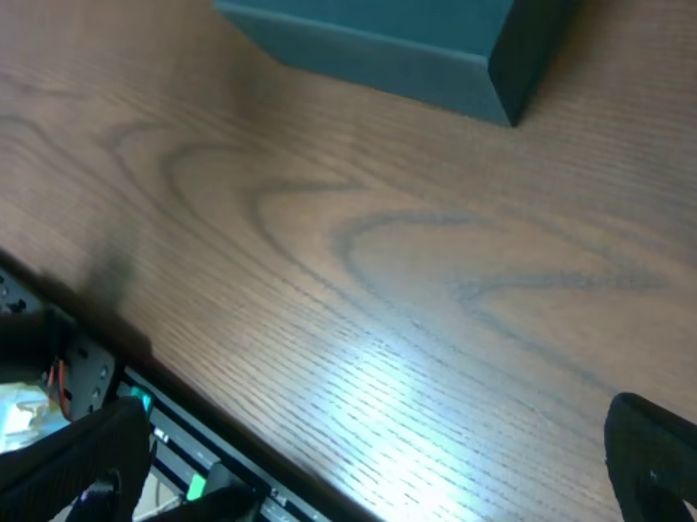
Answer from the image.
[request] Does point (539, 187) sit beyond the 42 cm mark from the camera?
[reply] Nope.
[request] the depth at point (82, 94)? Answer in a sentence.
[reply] I'd estimate 51.6 cm.
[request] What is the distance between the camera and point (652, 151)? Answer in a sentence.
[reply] The depth is 24.7 cm.
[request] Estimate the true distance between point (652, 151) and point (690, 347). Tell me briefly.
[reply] Straight line: 10.5 cm.
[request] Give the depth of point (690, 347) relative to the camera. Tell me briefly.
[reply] Roughly 22.8 cm from the viewpoint.
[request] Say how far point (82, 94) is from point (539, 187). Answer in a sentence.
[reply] The distance is about 48.6 cm.
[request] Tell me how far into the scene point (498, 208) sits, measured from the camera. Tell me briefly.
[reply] 28.4 cm from the camera.
